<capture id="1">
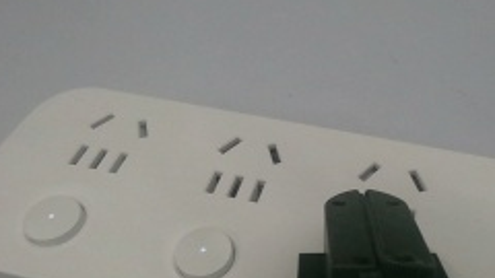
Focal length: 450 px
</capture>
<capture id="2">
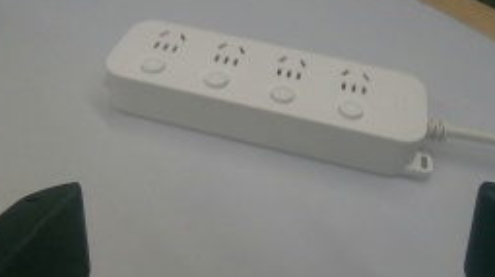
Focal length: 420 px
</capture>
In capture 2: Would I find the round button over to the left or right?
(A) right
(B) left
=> A
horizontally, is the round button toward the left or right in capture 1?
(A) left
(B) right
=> A
